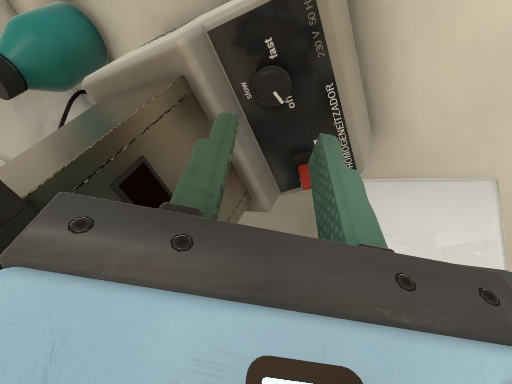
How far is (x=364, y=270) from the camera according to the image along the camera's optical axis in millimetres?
65

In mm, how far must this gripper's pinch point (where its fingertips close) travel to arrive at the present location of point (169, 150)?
81

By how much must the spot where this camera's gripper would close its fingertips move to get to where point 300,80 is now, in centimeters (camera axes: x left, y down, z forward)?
(-2.4, -5.9, 7.0)

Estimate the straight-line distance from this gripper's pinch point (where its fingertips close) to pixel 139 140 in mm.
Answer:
85

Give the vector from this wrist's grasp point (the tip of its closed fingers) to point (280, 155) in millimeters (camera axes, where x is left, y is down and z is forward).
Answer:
(-12, -7, 112)

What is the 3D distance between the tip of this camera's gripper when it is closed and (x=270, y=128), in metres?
0.10

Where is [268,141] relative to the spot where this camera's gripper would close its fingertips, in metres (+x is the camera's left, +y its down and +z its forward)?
(-0.001, -0.018, 0.104)

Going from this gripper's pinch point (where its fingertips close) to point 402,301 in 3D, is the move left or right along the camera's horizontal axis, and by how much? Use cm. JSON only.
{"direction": "right", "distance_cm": 2.1}

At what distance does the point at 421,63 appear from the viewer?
0.791ft

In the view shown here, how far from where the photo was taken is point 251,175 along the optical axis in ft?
0.83

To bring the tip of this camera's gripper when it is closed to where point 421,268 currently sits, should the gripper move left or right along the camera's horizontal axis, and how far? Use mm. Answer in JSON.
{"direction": "right", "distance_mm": 30}

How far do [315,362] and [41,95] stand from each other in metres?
0.55

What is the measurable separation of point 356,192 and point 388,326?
6.1cm

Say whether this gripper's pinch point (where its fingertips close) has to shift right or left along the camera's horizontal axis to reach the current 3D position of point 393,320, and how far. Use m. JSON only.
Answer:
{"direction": "right", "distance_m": 0.017}

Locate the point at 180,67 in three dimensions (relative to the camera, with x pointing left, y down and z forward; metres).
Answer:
(0.053, -0.087, 0.200)

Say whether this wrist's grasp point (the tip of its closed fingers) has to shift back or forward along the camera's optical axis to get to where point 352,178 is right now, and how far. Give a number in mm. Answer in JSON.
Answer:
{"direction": "back", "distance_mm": 33}

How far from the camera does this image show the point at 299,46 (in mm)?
205

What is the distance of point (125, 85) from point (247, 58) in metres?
0.11

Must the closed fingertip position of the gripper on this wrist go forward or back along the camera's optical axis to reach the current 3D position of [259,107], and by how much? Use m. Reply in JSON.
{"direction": "forward", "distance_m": 0.085}

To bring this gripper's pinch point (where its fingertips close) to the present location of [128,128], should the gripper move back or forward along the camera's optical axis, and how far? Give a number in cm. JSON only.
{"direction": "forward", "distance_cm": 1.9}
